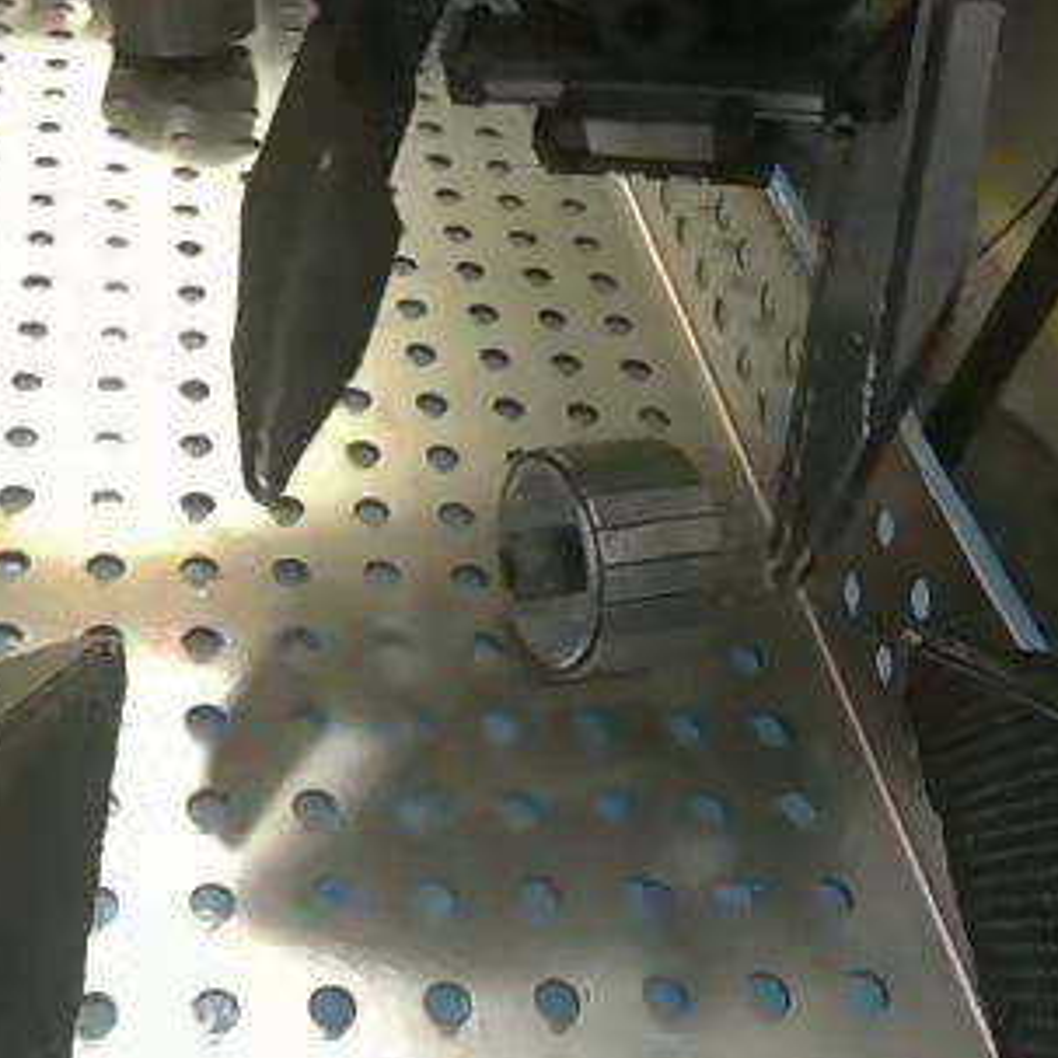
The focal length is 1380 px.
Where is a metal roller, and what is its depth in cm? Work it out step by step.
Position in the image: (609, 529)
Edges: (599, 445), (631, 670)
Span in pixels = √((631 − 599)² + (670 − 445)²) = 227 px
Physical span ≈ 3.6 cm
Depth = focal length × physical span / span in pixels = 1380 × 3.6 / 227 = 21.9 cm
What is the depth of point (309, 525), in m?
0.23
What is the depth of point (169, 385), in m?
0.26
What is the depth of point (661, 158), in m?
0.19
